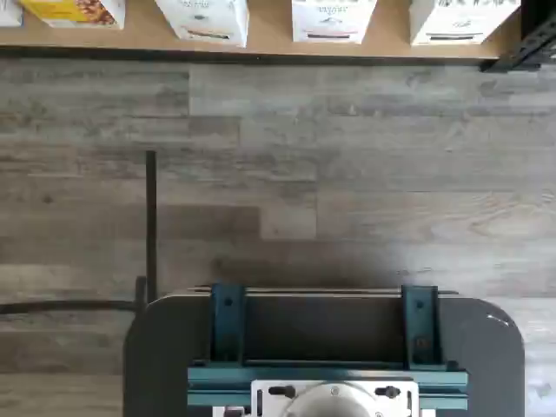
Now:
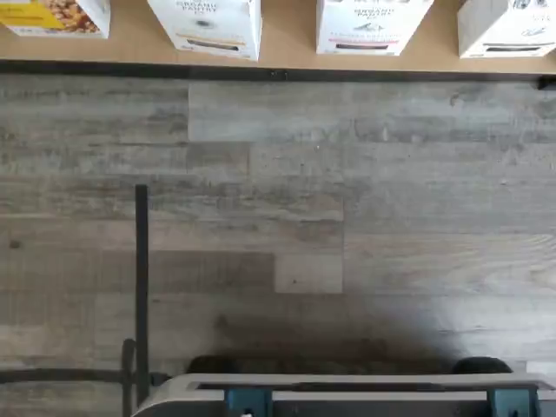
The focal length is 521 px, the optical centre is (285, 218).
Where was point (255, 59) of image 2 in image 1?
[243, 46]
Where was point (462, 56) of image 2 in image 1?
[412, 44]
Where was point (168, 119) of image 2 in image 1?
[173, 96]
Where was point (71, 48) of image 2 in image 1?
[94, 37]
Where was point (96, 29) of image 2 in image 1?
[114, 22]
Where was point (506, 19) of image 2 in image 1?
[436, 14]
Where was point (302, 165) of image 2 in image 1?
[283, 135]
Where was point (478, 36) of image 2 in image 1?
[419, 28]
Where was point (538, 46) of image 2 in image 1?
[471, 35]
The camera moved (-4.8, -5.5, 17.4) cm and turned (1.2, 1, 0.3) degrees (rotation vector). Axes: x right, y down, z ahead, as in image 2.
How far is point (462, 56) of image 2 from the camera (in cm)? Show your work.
Same point in image 1: (412, 44)
Lens distortion: small
Corrected for the turn = (412, 44) rotated by (-1.2, -1, -0.3) degrees = (401, 56)
Shift in x = 401 - 462 = -61 px
Pixels from centre = 401 - 285 = 116 px
Depth = (focal length * move right - pixels from centre * move ahead) / shift = (521 * (-4.8) - 116 * 17.4) / (-61) = (-2500.8 - 2018.4) / (-61) = -4519.2 / (-61) = 74.1 cm
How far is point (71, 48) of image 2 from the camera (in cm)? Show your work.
Same point in image 1: (94, 37)
Lens distortion: small
Corrected for the turn = (94, 37) rotated by (-1.2, -1, -0.3) degrees = (84, 49)
Shift in x = 84 - 71 = 13 px
Pixels from centre = 84 - 285 = -201 px
Depth = (focal length * move right - pixels from centre * move ahead) / shift = (521 * (-4.8) - (-201) * 17.4) / 13 = (-2500.8 - (-3497.4)) / 13 = 996.6 / 13 = 76.7 cm
